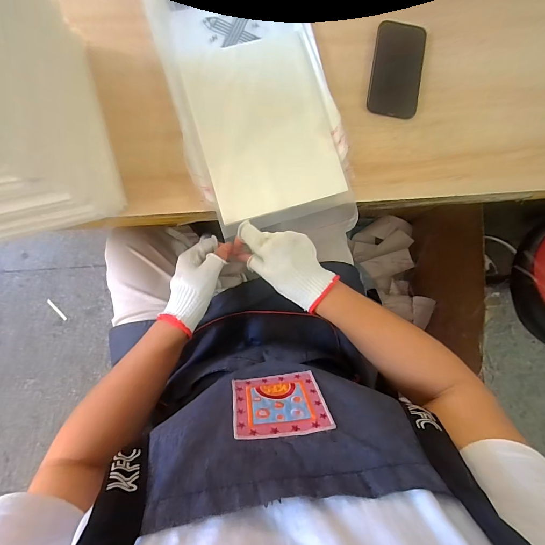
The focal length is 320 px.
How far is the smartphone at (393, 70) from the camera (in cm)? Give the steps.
Edges: (403, 23), (389, 117)
Actual size parallel to the image plane ≈ 14.8 cm
Size in pixels = √((403 − 389)² + (117 − 23)²) = 95 px
Distance from the camera = focal length × actual size / size in pixels = 320 × 14.8 / 95 = 49.9 cm
